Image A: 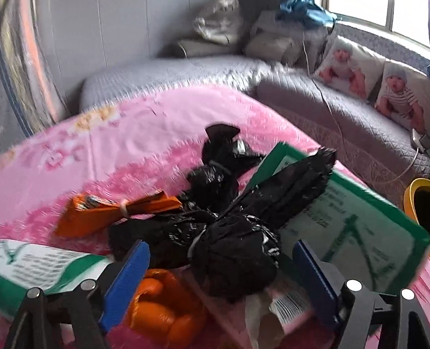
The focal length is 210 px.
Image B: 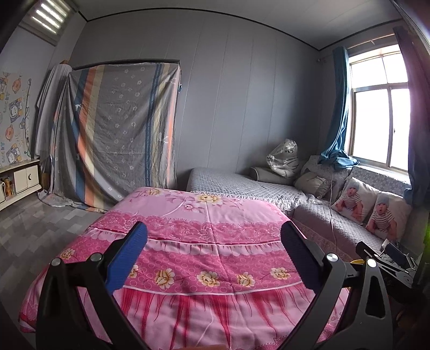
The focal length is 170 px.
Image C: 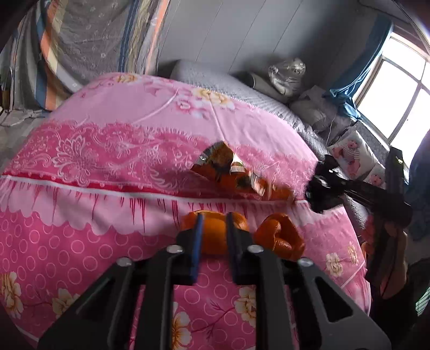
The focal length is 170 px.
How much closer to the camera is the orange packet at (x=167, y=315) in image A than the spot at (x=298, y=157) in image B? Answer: 204.0 cm
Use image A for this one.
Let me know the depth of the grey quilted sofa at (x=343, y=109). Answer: 76.6 cm
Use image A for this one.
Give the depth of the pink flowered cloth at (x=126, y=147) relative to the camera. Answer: 31.7 cm
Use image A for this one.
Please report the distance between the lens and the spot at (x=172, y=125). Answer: 35.5 cm
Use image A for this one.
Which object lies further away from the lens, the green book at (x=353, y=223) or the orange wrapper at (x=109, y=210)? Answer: the orange wrapper
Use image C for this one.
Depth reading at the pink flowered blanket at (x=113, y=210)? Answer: 13.8 cm
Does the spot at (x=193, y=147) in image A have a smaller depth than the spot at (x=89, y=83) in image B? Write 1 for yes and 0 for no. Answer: 1
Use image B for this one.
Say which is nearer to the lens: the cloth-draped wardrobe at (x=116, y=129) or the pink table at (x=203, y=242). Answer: the pink table
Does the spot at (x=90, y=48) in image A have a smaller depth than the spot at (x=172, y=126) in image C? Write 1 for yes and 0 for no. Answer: 0
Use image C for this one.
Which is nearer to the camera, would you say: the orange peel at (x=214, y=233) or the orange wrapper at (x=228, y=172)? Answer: the orange peel
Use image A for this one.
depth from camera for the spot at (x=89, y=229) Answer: 17.9 cm
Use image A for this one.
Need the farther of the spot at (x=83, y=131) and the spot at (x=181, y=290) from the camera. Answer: the spot at (x=83, y=131)
